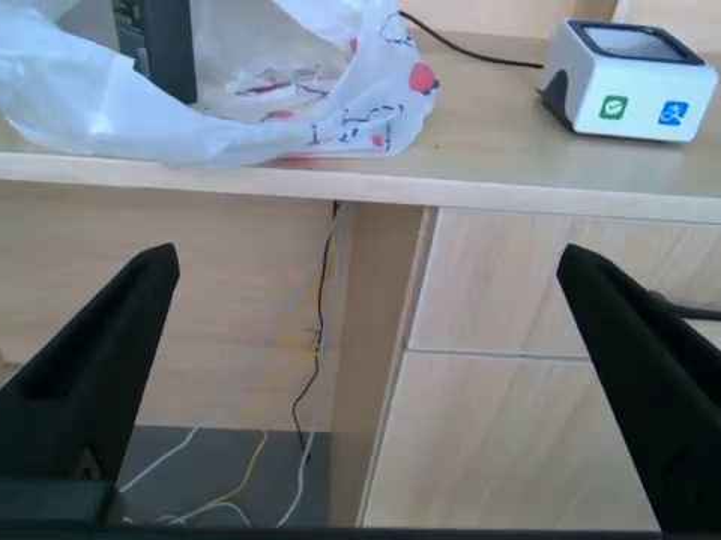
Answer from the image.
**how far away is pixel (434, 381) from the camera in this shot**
I'd say 0.418m.

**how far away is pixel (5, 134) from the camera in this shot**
I'd say 0.305m.

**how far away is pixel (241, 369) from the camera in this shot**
I'd say 1.055m.

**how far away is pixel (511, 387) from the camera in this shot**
I'd say 0.430m.

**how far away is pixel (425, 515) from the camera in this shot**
I'd say 0.533m.

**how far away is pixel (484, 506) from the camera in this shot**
I'd say 0.521m.

